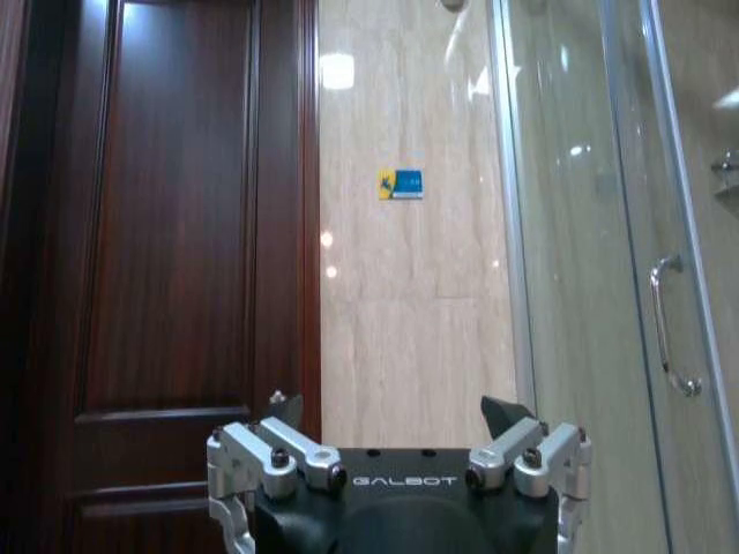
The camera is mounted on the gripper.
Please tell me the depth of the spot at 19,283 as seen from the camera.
around 92.9 centimetres
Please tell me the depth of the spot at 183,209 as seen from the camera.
around 106.0 centimetres
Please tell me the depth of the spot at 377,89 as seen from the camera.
around 108.4 centimetres
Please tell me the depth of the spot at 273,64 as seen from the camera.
around 115.6 centimetres
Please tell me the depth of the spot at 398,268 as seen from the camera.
around 100.6 centimetres
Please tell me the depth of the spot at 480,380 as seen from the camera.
around 98.4 centimetres
